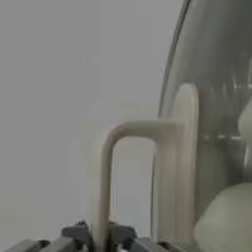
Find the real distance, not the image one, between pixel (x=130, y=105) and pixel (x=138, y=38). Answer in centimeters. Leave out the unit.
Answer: 8.5
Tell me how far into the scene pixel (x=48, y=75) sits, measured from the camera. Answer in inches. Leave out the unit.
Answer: 20.0
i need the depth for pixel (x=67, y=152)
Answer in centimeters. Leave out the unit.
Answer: 51.1
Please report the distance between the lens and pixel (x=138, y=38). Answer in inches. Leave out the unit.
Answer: 20.8
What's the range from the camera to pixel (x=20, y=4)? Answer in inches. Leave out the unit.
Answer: 19.8
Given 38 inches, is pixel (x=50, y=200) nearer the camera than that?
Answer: yes
